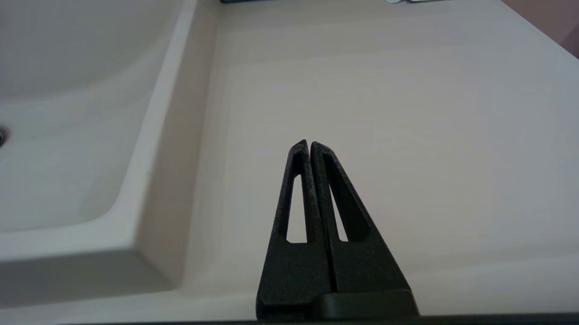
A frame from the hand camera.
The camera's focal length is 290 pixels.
Need depth of pixel 177,58 from the camera. Use inches. Number only. Answer: 9.2
So how far away from us is pixel 475,151 in this picture, in inches? Number only. Answer: 9.1
Taking 19 inches as the threshold, is the counter seen at 407,113 beyond it from the camera? Answer: No
What is the Euclidean distance between the counter seen at 407,113 and pixel 177,58, in inches? Number only. Answer: 8.0
I'd like to know the distance between pixel 561,211 and pixel 475,151. Use inches. Number only. Answer: 2.6
